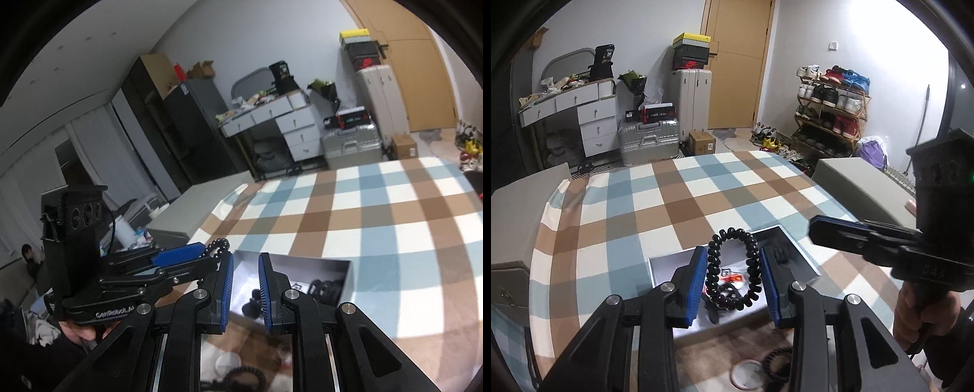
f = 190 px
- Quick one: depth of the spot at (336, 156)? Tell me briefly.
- About 1.24 meters from the camera.
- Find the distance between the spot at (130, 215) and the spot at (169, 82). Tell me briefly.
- About 1.85 meters, straight-line.
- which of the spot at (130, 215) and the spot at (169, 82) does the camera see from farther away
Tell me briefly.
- The spot at (169, 82).
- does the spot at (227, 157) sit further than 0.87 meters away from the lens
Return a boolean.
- True
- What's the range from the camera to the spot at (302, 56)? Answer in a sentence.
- I'd say 1.36 meters.
